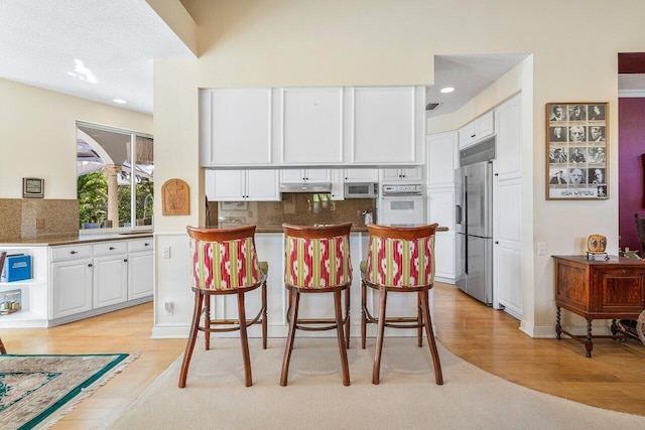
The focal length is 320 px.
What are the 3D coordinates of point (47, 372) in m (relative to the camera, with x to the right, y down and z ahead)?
(-2.03, 1.16, 2.38)

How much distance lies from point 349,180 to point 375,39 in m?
2.19

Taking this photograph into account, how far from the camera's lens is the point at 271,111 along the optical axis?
3.08m

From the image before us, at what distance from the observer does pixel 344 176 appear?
16.1 feet

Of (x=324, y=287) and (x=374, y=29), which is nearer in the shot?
(x=324, y=287)

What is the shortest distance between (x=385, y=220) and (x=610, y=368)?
3028mm

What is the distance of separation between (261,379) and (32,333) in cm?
255

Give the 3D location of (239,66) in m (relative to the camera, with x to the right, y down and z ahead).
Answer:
(-0.79, -1.40, 3.04)

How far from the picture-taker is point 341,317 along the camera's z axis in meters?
2.13

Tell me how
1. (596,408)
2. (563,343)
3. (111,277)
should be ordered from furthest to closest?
(111,277), (563,343), (596,408)

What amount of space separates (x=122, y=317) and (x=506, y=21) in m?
4.97

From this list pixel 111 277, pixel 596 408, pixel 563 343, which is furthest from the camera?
pixel 111 277

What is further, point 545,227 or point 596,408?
point 545,227

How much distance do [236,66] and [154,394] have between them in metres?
2.76

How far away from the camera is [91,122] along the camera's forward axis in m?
4.28

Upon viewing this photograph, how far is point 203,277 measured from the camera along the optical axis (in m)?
2.17

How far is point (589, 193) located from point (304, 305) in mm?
2822

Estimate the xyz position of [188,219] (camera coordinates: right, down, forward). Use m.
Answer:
(-1.27, 0.04, 3.06)

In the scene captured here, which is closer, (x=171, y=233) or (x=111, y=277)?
(x=171, y=233)

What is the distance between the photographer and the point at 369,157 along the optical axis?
309 centimetres

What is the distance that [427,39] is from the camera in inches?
118

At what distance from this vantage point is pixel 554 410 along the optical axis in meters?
1.91

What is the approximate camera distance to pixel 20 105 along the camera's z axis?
12.1 ft
